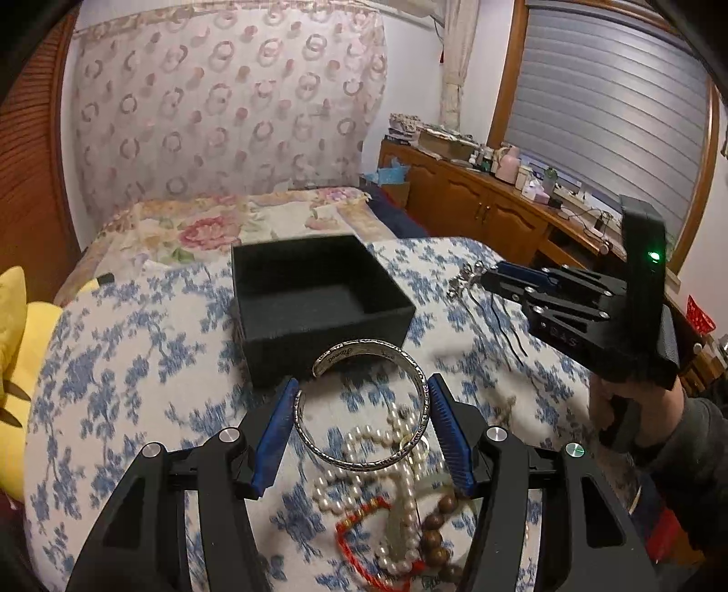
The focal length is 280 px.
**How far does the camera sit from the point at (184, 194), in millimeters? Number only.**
1563

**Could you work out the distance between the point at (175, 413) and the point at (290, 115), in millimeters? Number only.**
2046

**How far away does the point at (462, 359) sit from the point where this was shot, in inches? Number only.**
10.1

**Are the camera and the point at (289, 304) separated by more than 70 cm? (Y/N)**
N

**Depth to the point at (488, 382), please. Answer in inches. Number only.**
9.4

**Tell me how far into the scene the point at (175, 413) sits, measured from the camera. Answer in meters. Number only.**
0.165

